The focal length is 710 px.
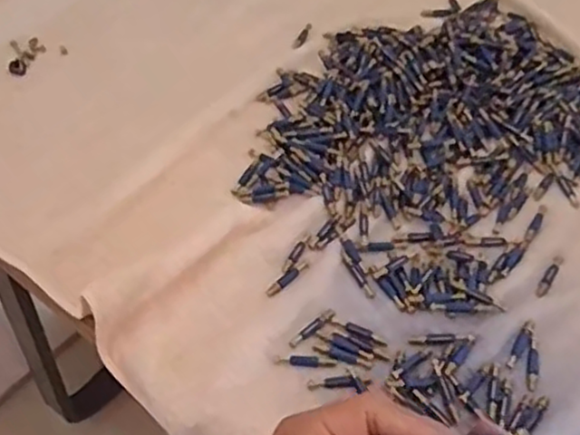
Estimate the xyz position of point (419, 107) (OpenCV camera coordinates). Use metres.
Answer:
(0.107, -0.091, 0.619)

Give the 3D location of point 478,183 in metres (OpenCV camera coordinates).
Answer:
(0.146, -0.024, 0.568)

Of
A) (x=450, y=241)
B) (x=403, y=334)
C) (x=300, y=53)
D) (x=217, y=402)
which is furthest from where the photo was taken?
(x=300, y=53)

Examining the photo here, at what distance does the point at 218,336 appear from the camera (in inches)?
18.21

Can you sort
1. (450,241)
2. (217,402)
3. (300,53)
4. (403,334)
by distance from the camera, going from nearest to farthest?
(217,402), (403,334), (450,241), (300,53)

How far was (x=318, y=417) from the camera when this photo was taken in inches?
12.14

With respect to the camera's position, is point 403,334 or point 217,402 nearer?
point 217,402

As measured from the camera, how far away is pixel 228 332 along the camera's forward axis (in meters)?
0.466

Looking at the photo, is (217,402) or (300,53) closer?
(217,402)

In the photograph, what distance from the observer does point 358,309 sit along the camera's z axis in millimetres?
485

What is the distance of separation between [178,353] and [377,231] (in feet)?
0.575

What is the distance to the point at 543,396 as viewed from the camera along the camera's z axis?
17.62 inches

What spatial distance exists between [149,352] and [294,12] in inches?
15.43

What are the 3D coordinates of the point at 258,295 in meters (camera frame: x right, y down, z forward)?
(-0.022, 0.055, 0.487)

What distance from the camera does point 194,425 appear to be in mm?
424

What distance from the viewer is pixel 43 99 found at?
629 millimetres

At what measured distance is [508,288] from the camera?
503mm

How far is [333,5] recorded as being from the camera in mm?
717

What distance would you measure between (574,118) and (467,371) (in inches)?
10.73

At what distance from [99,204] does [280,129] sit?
163 millimetres

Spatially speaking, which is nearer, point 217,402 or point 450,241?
point 217,402

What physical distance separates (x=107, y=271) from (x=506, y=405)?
0.271 m

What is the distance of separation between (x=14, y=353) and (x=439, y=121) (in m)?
0.893
